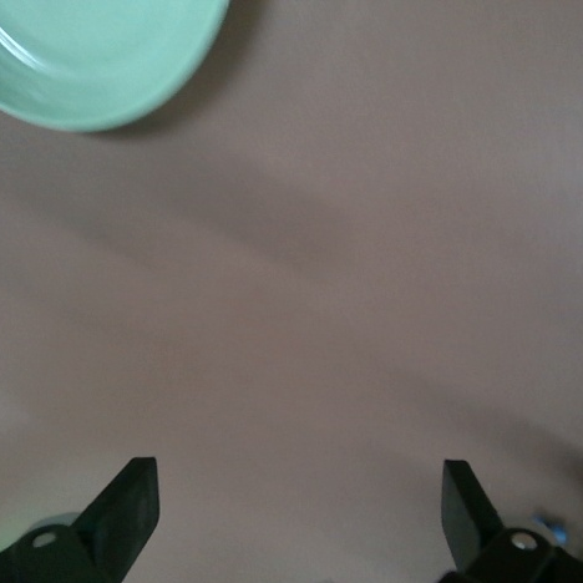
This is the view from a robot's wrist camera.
In the wrist camera view, aligning the jaws with the green plate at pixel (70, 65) takes a move of 5.3in left and 7.3in up.
